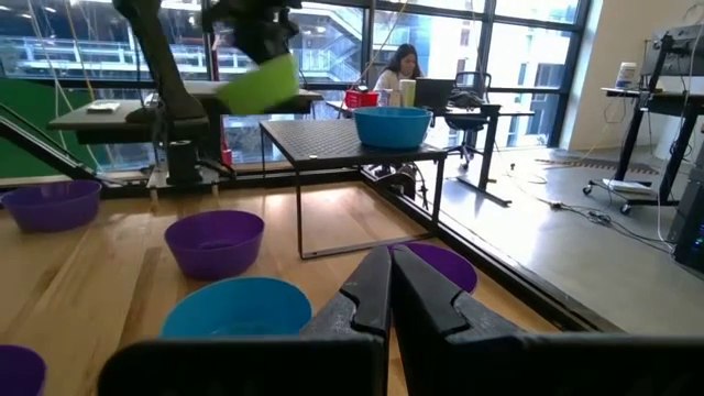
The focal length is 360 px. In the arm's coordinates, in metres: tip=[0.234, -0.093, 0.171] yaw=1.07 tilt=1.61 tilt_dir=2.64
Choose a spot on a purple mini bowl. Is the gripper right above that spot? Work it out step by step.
Purple mini bowl: at (23, 366)
Spot straight below the gripper: below the image
Offset right in the image ~ -0.243 m
Offset up in the image ~ 0.102 m
Image right, in the arm's axes = (cos(yaw), sin(yaw)) = (cos(1.07), sin(1.07)) = (0.480, 0.877)
Image up, in the arm's axes = (-sin(yaw), cos(yaw)) = (-0.877, 0.480)
Move = offset right * image right + offset up * image up = -0.243 * (0.480, 0.877) + 0.102 * (-0.877, 0.480) = (-0.206, -0.164) m
Target = tip + move = (0.234, -0.093) + (-0.206, -0.164) = (0.028, -0.257) m
Distance to move = sqrt((-0.206)**2 + (-0.164)**2) = 0.263 m
Lined up (within 0.02 m)? 0.263 >= 0.02, so no
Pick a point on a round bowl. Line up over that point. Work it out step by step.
Round bowl: at (243, 306)
Spot straight below the gripper: below the image
Offset right in the image ~ -0.116 m
Offset up in the image ~ 0.196 m
Image right, in the arm's axes = (cos(yaw), sin(yaw)) = (cos(1.07), sin(1.07)) = (0.480, 0.877)
Image up, in the arm's axes = (-sin(yaw), cos(yaw)) = (-0.877, 0.480)
Move = offset right * image right + offset up * image up = -0.116 * (0.480, 0.877) + 0.196 * (-0.877, 0.480) = (-0.228, -0.008) m
Target = tip + move = (0.234, -0.093) + (-0.228, -0.008) = (0.006, -0.101) m
Distance to move = sqrt((-0.228)**2 + (-0.008)**2) = 0.228 m
Lined up before the move (within 0.02 m)? 0.228 >= 0.02, so no
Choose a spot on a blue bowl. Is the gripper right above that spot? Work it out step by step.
Blue bowl: at (392, 127)
Spot straight below the gripper: below the image
Offset right in the image ~ 0.035 m
Offset up in the image ~ 0.393 m
Image right, in the arm's axes = (cos(yaw), sin(yaw)) = (cos(1.07), sin(1.07)) = (0.480, 0.877)
Image up, in the arm's axes = (-sin(yaw), cos(yaw)) = (-0.877, 0.480)
Move = offset right * image right + offset up * image up = 0.035 * (0.480, 0.877) + 0.393 * (-0.877, 0.480) = (-0.328, 0.219) m
Target = tip + move = (0.234, -0.093) + (-0.328, 0.219) = (-0.094, 0.126) m
Distance to move = sqrt((-0.328)**2 + 0.219**2) = 0.394 m
Lined up (within 0.02 m)? 0.394 >= 0.02, so no
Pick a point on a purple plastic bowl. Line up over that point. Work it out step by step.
Purple plastic bowl: at (213, 238)
Spot straight below the gripper: below the image
Offset right in the image ~ -0.209 m
Offset up in the image ~ 0.359 m
Image right, in the arm's axes = (cos(yaw), sin(yaw)) = (cos(1.07), sin(1.07)) = (0.480, 0.877)
Image up, in the arm's axes = (-sin(yaw), cos(yaw)) = (-0.877, 0.480)
Move = offset right * image right + offset up * image up = -0.209 * (0.480, 0.877) + 0.359 * (-0.877, 0.480) = (-0.415, -0.011) m
Target = tip + move = (0.234, -0.093) + (-0.415, -0.011) = (-0.181, -0.104) m
Distance to move = sqrt((-0.415)**2 + (-0.011)**2) = 0.415 m
Lined up before the move (within 0.02 m)? 0.415 >= 0.02, so no
